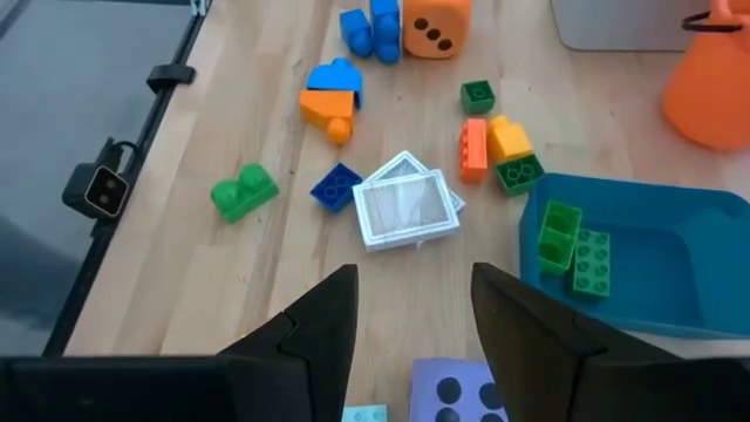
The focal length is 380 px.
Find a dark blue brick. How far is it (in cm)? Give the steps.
Pixel: (336, 185)
Edges: (322, 205), (353, 171)
Size in pixels = √((353 - 322)² + (205 - 171)²) = 46 px
Actual size ≈ 4.8 cm
Distance from the camera = focal length × actual size / size in pixels = 380 × 4.8 / 46 = 39.7 cm
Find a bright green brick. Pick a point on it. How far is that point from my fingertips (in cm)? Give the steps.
Where the fingertips would meet: pixel (412, 278), depth ≈ 10.9 cm
Bright green brick: pixel (244, 191), depth ≈ 39.1 cm
Forward = object depth - fingertip depth = 39.1 - 10.9 = 28.2 cm
Right of the fingertips ≈ -14.7 cm
Down from the fingertips ≈ -4.1 cm
Total distance = √(forward² + right² + down²) = √(28.2² + (-14.7)² + (-4.1)²) = 32.1 cm
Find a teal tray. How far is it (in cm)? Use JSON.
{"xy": [691, 253], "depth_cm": 36.8}
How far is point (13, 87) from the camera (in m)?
1.664
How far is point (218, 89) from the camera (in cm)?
48.6
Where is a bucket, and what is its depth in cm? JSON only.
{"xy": [710, 70], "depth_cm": 36.0}
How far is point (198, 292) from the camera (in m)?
0.371
